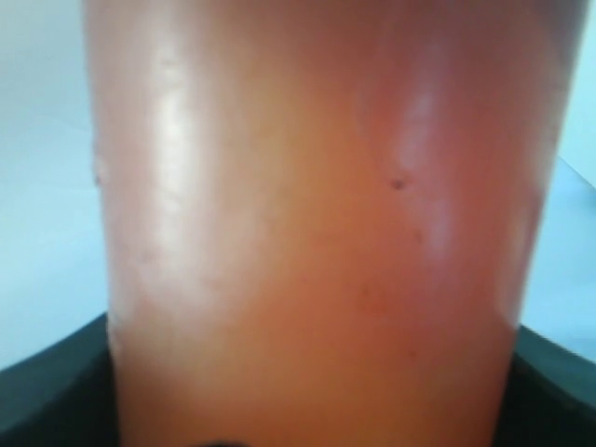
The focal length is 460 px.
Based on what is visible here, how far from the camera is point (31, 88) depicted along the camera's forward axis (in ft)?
0.817

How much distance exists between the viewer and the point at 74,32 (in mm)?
256

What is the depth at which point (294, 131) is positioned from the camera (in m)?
0.056

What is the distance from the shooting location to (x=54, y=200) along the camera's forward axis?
26.7cm

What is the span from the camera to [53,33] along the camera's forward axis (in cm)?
24.8

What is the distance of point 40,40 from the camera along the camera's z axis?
24.6 cm

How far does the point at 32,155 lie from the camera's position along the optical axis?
0.259 m

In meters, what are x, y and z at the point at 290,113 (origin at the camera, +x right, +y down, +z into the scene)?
(-0.001, -0.011, 0.056)

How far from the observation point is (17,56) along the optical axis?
0.796ft

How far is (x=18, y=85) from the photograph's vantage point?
24.6 centimetres

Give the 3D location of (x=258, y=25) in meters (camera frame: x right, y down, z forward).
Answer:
(-0.004, -0.021, 0.054)
